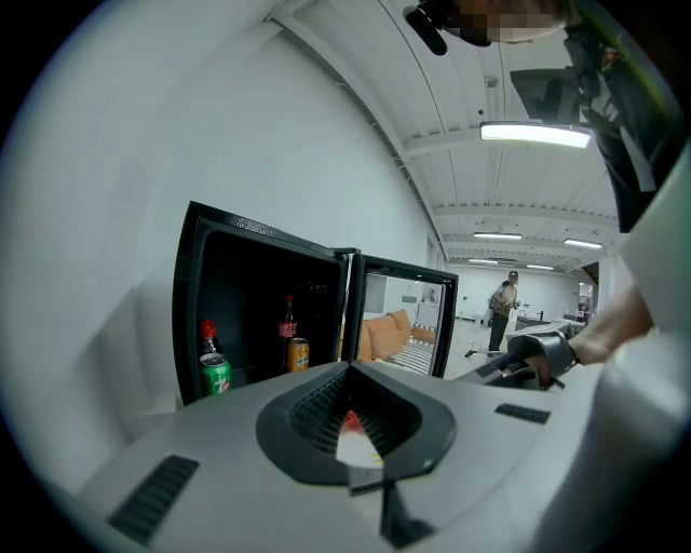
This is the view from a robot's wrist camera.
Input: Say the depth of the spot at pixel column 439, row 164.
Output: Roughly 77.5 in.
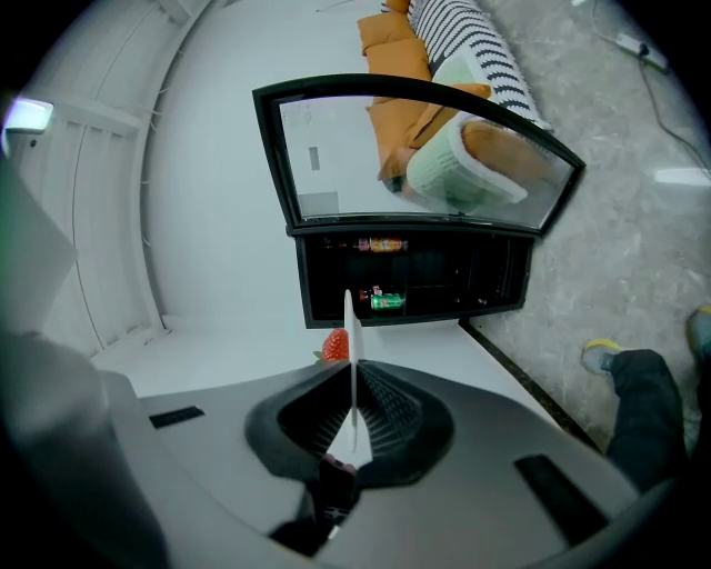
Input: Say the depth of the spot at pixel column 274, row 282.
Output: Roughly 42.3 in.
